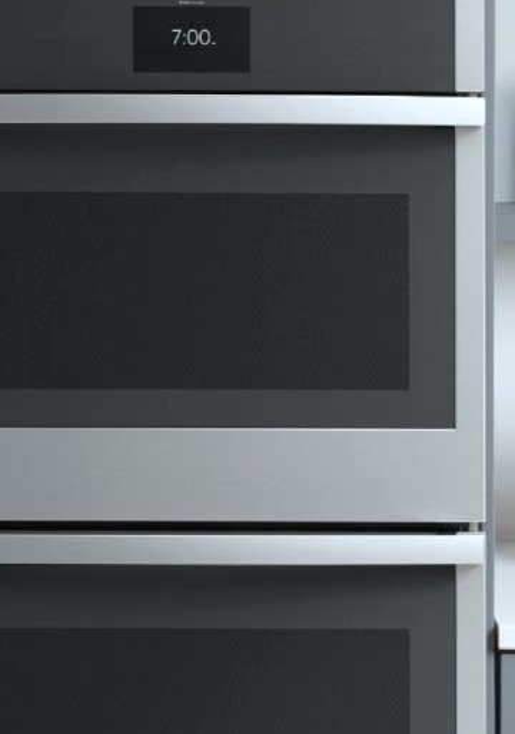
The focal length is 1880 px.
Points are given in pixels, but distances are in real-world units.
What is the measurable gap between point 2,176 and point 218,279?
27 cm

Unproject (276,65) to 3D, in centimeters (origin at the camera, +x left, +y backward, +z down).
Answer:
(-2, -215, -34)

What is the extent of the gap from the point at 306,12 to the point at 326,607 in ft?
2.23

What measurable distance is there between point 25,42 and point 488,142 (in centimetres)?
54

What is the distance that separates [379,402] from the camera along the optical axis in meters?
2.17

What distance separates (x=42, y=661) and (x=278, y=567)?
295 millimetres

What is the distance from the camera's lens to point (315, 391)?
2.17 meters

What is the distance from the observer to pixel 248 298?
2.17 meters

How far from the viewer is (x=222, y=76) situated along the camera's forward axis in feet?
7.06

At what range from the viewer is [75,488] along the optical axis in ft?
7.06

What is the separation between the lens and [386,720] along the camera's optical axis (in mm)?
2187

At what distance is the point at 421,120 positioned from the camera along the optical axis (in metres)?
2.14

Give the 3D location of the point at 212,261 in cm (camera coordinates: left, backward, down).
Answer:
(5, -217, -12)

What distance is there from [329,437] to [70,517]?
0.31 metres

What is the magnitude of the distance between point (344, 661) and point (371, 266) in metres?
0.46

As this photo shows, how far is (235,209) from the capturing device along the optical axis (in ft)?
7.11

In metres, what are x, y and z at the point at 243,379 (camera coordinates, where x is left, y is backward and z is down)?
(0.02, -2.17, 0.02)

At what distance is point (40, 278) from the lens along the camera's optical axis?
7.07 ft
